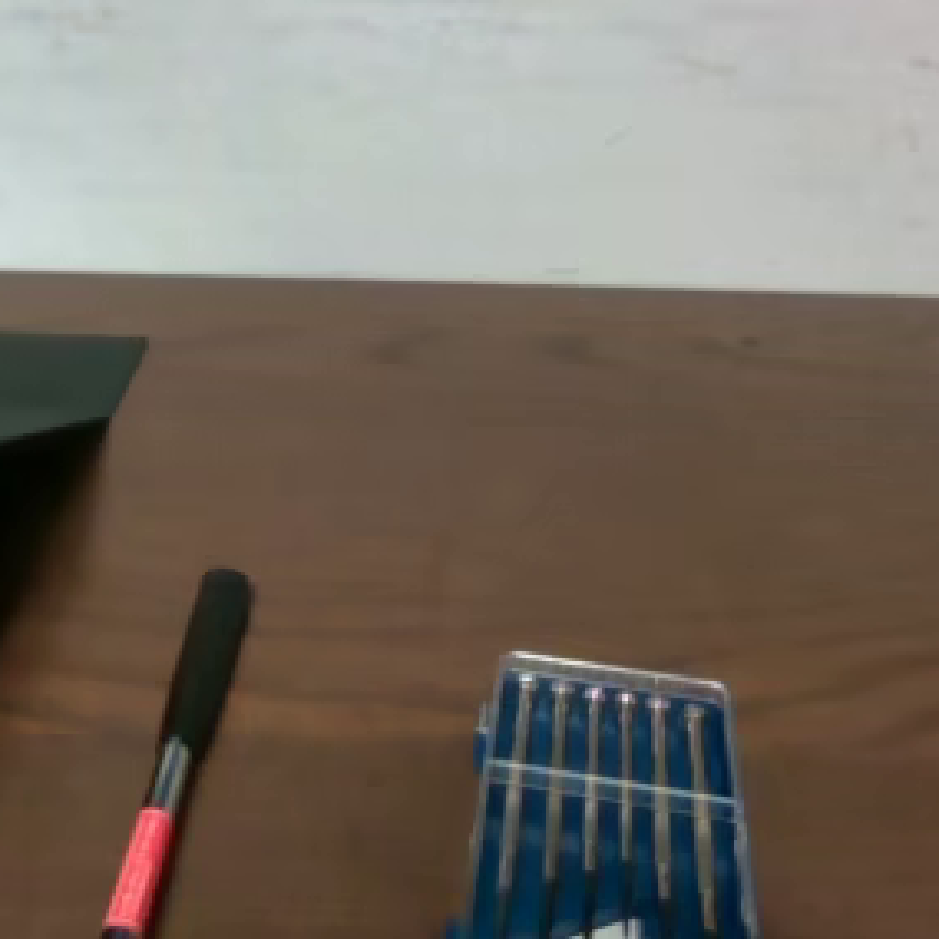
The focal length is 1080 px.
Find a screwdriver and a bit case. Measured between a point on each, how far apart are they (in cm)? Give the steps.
Screwdriver: pixel (692, 712), depth ≈ 32.7 cm
Bit case: pixel (600, 930), depth ≈ 26.8 cm
Difference across the image ≈ 5.7 cm
Depth difference = 32.7 − 26.8 = 5.9 cm
Distance = √(difference across the image² + depth difference²) = √(5.7² + 5.9²) = 8.2 cm
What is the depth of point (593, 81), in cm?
56.9
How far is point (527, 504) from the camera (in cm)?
43.6
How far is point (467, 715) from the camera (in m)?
0.335
